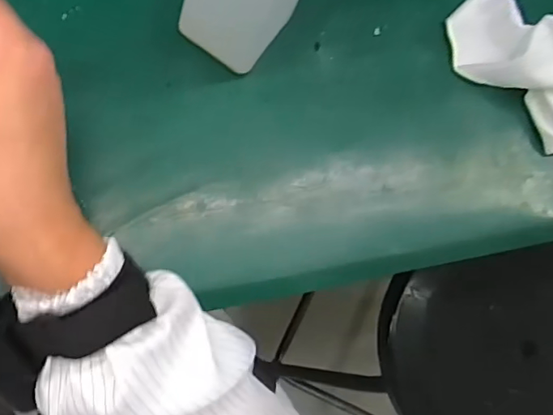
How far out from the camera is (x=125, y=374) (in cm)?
22.4

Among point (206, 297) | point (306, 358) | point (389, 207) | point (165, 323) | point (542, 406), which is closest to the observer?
point (165, 323)

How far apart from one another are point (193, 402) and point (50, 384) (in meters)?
0.070

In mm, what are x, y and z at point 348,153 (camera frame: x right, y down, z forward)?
(41, -33, 349)

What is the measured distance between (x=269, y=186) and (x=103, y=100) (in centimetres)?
11.5

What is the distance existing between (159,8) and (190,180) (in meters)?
0.108

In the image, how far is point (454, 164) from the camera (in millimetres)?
366

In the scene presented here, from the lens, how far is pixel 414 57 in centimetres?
36.9

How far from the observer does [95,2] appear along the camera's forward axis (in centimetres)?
32.3

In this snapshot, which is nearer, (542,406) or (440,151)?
(440,151)

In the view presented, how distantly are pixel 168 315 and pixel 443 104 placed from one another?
22.7 cm

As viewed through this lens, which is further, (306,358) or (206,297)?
(306,358)

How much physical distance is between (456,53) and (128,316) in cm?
26.7

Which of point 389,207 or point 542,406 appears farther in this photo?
point 542,406

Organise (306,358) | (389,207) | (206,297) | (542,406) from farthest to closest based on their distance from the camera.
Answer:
1. (306,358)
2. (542,406)
3. (389,207)
4. (206,297)

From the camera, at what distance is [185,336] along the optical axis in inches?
9.62

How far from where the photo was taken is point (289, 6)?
31.9 centimetres

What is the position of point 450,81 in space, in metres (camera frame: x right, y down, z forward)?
(0.103, -0.078, 0.372)

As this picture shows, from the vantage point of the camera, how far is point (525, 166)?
1.222 feet

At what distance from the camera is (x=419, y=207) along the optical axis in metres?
0.354

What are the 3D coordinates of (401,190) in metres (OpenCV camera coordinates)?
(0.072, -0.010, 0.352)

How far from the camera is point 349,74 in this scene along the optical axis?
35.4cm

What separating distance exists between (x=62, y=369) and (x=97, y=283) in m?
0.052
